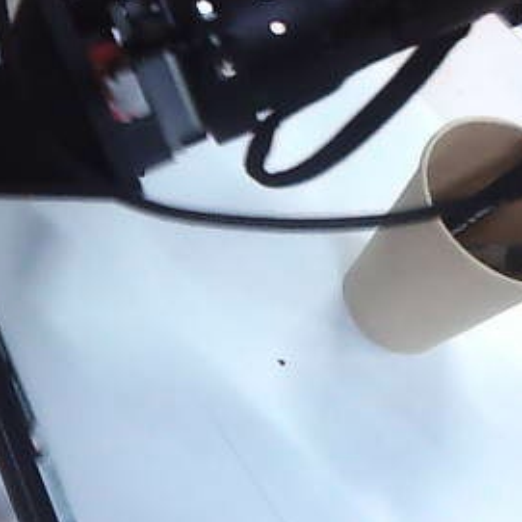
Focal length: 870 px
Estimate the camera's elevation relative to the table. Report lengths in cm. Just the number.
32.9
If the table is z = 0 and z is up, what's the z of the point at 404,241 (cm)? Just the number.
6.7
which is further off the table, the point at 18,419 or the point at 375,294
point at 18,419
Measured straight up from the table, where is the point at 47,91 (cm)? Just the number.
14.1
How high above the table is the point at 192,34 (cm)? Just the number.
16.5
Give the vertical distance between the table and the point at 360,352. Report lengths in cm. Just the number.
0.0
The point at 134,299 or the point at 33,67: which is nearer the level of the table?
point at 134,299
